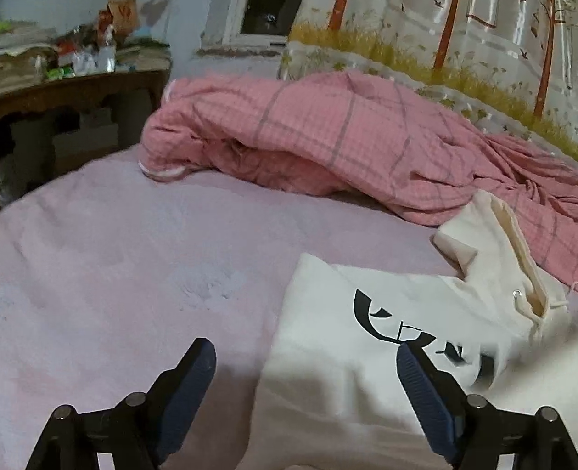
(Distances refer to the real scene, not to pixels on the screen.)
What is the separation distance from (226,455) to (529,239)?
1.978ft

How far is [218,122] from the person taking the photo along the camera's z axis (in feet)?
1.27

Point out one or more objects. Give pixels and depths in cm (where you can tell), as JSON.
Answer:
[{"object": "cluttered wooden table", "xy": [62, 93]}, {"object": "pale pink bed sheet", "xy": [90, 291], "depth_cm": 20.0}, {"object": "cream hoodie", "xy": [342, 401], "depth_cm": 15.3}, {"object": "crumpled pink checked duvet", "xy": [351, 144], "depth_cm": 40.0}]

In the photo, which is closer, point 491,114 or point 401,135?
point 401,135

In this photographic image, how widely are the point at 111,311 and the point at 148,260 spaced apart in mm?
77

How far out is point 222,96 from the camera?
0.39 m

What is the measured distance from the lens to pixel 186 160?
1.462ft

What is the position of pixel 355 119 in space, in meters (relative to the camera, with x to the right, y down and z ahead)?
(0.099, -0.180, 0.404)

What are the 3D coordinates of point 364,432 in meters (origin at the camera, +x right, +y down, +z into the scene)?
(0.042, 0.109, 0.126)

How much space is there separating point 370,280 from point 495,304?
0.536 ft

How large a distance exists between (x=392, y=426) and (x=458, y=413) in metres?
0.11

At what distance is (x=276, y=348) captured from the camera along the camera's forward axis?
0.591 feet

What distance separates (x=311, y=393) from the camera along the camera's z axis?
15.5cm

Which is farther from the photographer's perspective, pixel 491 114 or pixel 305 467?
pixel 491 114

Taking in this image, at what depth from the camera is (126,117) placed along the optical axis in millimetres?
1090

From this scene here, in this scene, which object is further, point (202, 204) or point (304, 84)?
point (304, 84)

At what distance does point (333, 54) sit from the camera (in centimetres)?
83.4

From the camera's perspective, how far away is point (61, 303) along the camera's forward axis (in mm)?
178
